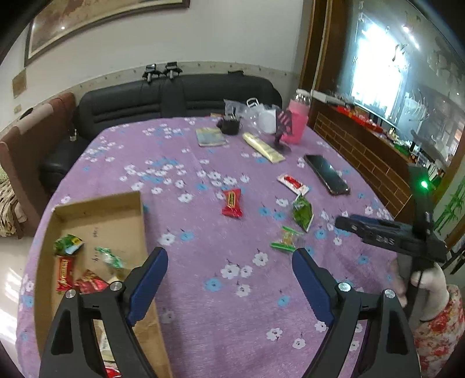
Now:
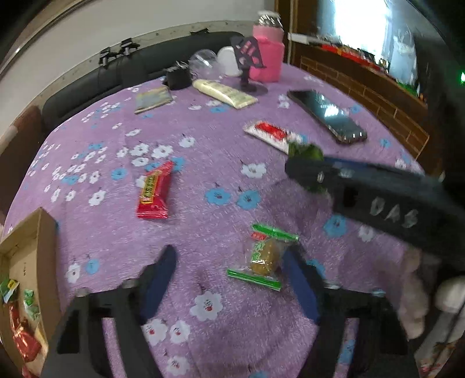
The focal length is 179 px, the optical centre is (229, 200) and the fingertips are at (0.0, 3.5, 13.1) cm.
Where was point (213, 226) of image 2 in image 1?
[263, 224]
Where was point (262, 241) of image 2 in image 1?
[287, 233]
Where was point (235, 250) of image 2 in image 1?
[273, 236]
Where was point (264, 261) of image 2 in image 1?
[289, 239]
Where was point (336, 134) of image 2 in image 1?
[329, 188]
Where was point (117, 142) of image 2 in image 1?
[192, 164]
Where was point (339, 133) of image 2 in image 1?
[331, 187]
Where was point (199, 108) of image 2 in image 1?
[248, 156]
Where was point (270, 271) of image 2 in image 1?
[291, 243]
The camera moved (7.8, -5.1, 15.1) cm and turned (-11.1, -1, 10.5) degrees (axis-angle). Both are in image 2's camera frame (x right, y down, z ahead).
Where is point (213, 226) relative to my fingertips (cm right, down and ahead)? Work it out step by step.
Match in image 1: (263, 224)
Lens distortion: small
Corrected for the turn = (263, 224) rotated by (11.1, 1, -10.5) degrees = (267, 183)
Disparity in x = 267 - 213 = 54 px
Pixels from centre = 267 - 229 = 38 px
Depth = (focal length × move right - pixels from centre × move ahead) / disparity = (179 × 7.8 - 38 × 15.1) / 54 = (1396.2 - 573.8) / 54 = 822.4 / 54 = 15.2 cm
Right of the camera = (x - centre x) × depth / focal length = (213 - 229) × 15.2 / 179 = -1.4 cm
Down from the camera = (y - centre y) × depth / focal length = (226 - 200) × 15.2 / 179 = 2.2 cm
Offset = (right, down, depth) - fingertips = (-1.4, 2.2, 15.2) - (0.0, 3.5, 13.1) = (-1.4, -1.3, 2.1) cm
Would the fingertips close on that exact spot? no
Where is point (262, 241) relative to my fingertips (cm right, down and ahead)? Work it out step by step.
Match in image 1: (287, 233)
Lens distortion: small
Corrected for the turn = (287, 233) rotated by (11.1, 1, -10.5) degrees = (292, 187)
Disparity in y = 187 - 241 = -54 px
Pixels from centre = 187 - 200 = -13 px
Depth = (focal length × move down - pixels from centre × move ahead) / disparity = (179 × (-5.1) - (-13) × 15.1) / (-54) = (-912.9 - (-196.3)) / (-54) = -716.6 / (-54) = 13.3 cm
Right of the camera ≈ 2.5 cm
Down from the camera ≈ 3.2 cm
Offset = (right, down, depth) - fingertips = (2.5, 3.2, 13.3) - (0.0, 3.5, 13.1) = (2.5, -0.3, 0.2) cm
Would the fingertips close on that exact spot? maybe
